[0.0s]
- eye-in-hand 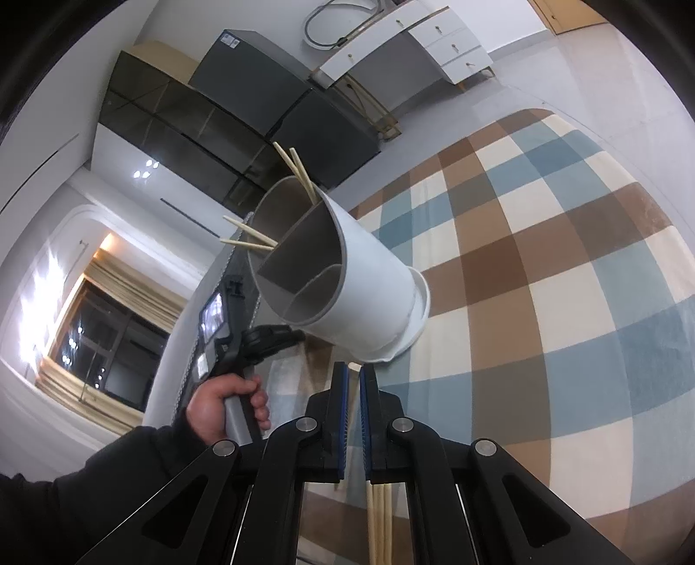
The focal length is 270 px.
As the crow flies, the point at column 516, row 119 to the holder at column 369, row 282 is 37 cm.
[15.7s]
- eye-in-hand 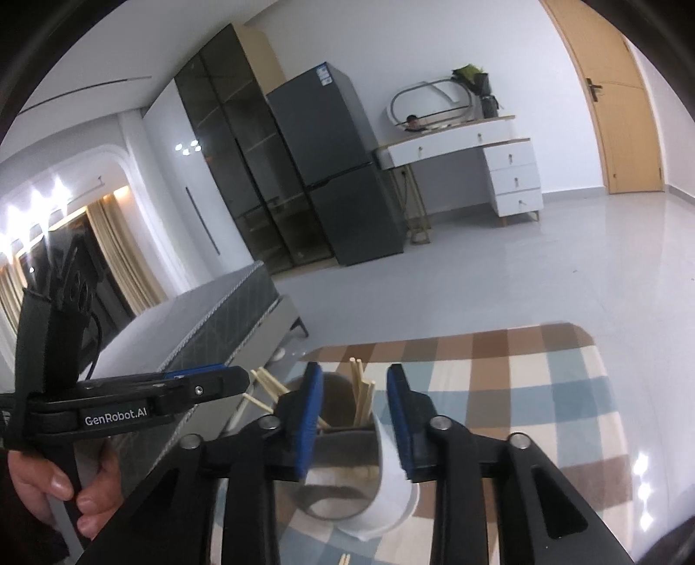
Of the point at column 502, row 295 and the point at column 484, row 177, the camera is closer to the point at column 502, row 295.
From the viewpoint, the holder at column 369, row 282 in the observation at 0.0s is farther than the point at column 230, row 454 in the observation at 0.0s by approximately 15 cm.
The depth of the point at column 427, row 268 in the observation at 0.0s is 29 cm.
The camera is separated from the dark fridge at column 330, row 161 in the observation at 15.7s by 151 cm.
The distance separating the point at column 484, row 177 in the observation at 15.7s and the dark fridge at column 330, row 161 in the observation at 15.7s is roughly 110 cm.
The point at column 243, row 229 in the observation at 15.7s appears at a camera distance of 210 cm.
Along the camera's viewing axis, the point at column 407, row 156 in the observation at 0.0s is 128 cm out.
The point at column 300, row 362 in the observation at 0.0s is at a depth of 39 cm.
